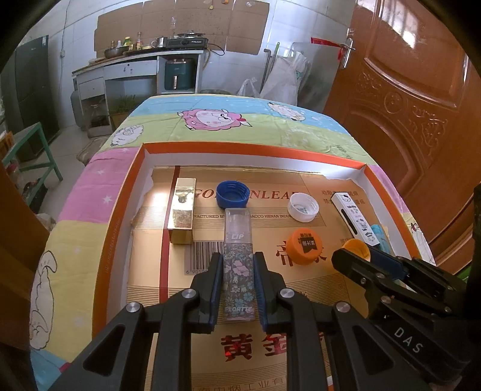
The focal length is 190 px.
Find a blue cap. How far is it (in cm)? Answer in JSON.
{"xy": [233, 193], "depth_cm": 17.0}
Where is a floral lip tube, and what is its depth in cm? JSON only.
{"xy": [239, 292], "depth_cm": 10.4}
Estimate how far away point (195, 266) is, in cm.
12.7
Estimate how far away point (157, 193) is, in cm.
16.7
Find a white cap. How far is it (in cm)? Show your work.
Location: (303, 208)
Edge pixels: (290, 198), (315, 216)
Apparent span = √((315 − 290)² + (216 − 198)²) = 31 px
Real span ≈ 2.9 cm
Distance from the camera = focal length × real span ÷ apparent span = 190 × 2.9 ÷ 31 = 17.8 cm
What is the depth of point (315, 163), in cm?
21.6
